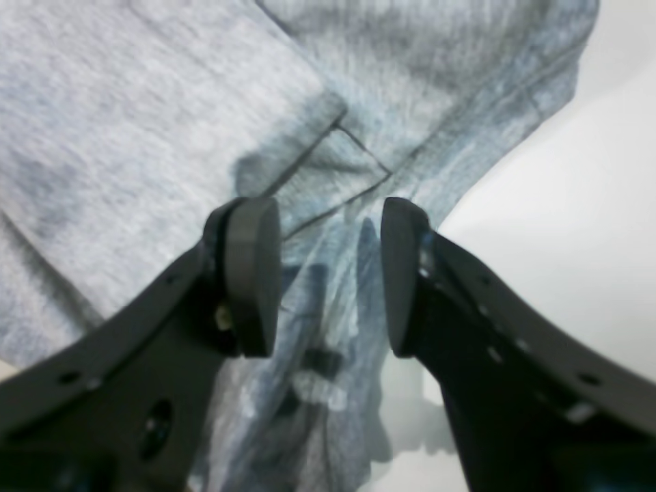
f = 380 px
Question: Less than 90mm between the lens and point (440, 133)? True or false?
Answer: false

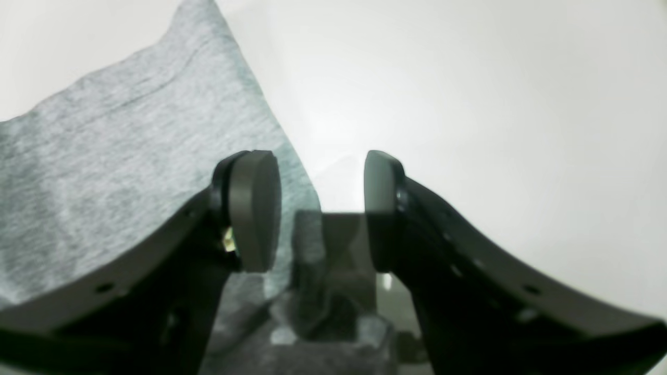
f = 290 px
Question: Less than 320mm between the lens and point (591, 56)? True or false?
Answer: true

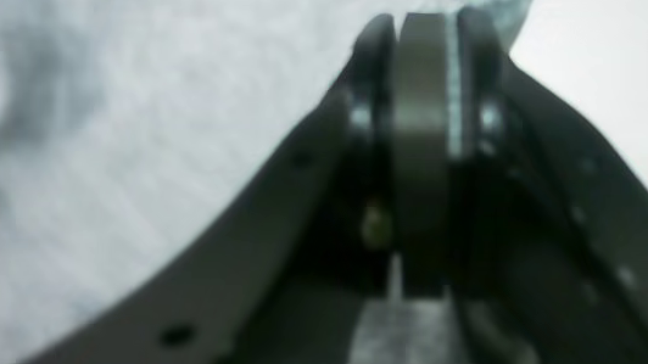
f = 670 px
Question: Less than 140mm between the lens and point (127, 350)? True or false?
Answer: true

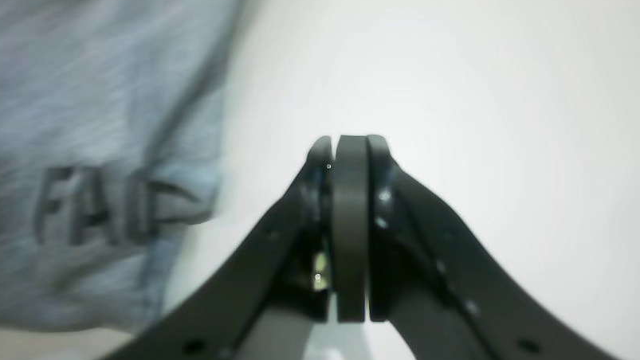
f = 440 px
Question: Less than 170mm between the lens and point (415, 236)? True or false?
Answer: true

